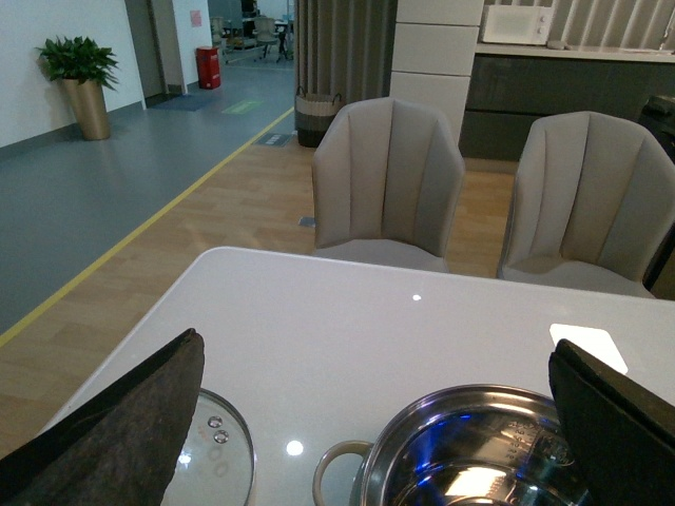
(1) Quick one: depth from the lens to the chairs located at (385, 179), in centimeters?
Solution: 144 cm
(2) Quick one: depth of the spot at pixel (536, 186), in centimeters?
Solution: 126 cm
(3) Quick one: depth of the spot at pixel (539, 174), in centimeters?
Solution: 125 cm
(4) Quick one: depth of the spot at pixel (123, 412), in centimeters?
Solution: 7 cm
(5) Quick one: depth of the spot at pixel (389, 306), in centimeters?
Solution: 72 cm
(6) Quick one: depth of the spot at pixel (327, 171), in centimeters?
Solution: 135 cm
